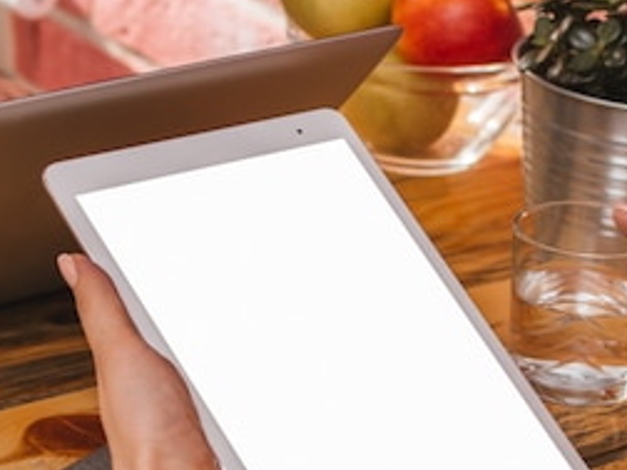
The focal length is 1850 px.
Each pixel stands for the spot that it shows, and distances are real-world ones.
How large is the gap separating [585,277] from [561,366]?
6cm

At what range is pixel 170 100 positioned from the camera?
1.08 meters

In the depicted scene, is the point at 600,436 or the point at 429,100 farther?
the point at 429,100

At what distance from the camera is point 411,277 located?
1.04 meters

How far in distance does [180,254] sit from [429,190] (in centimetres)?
46

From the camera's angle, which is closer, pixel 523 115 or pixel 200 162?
pixel 200 162

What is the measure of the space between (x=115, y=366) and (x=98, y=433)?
15 centimetres

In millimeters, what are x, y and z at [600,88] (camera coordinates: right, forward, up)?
(189, 1233, 96)

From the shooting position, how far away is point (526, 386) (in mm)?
1004

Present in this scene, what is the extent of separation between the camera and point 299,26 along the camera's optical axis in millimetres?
1461

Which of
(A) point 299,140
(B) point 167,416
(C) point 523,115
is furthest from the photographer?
(C) point 523,115

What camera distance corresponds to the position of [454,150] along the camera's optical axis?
145 cm

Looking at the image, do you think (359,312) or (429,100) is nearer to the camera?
(359,312)

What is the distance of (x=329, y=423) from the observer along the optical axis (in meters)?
0.94

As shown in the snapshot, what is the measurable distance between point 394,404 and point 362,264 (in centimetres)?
10

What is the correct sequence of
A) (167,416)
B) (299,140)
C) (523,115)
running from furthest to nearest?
(523,115)
(299,140)
(167,416)

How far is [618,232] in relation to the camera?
114 cm

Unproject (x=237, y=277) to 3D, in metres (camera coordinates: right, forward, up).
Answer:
(-0.04, 0.98, -0.02)

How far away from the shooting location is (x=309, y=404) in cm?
95

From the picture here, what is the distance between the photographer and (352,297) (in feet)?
3.31

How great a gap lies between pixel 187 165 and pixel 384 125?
0.43 meters

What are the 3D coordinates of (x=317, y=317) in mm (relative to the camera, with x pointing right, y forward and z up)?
(2, 987, -44)

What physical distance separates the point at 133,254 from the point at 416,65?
48 cm
